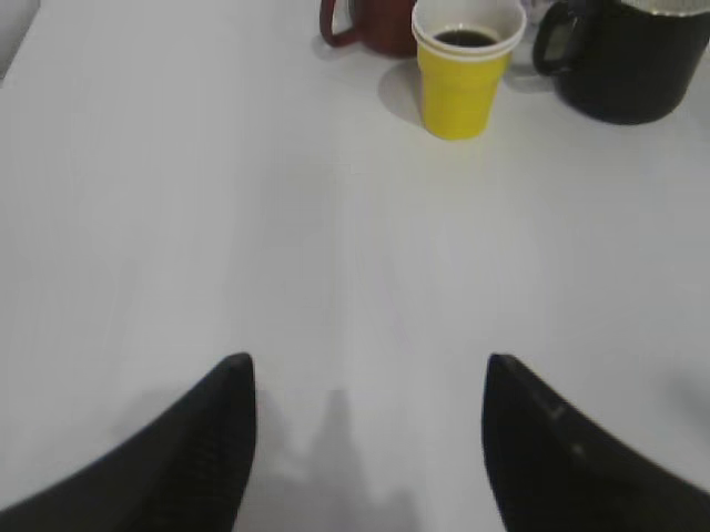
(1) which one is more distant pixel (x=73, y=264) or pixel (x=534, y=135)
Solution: pixel (x=534, y=135)
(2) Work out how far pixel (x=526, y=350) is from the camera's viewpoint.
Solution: about 0.297 metres
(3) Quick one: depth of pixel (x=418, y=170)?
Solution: about 0.382 metres
